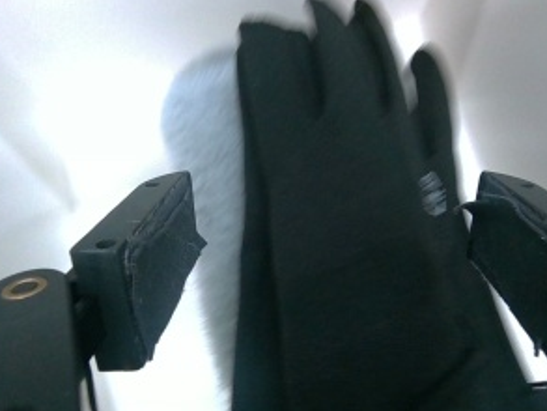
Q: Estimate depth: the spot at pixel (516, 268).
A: 86 mm
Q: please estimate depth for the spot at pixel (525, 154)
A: 215 mm
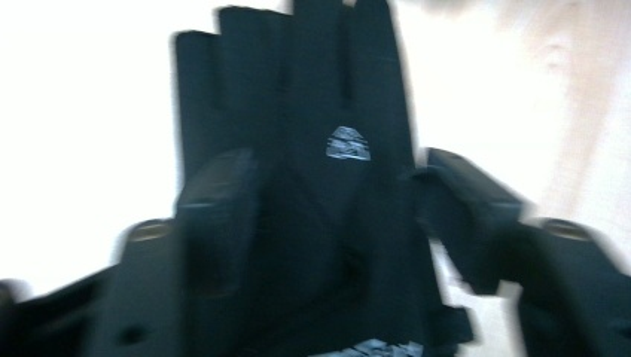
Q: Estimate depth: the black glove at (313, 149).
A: 140 mm
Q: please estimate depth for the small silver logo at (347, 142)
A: 144 mm
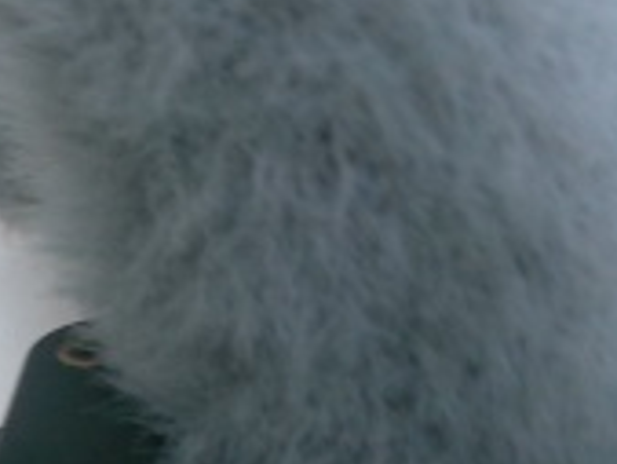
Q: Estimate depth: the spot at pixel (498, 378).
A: 60 mm
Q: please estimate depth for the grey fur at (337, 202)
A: 59 mm
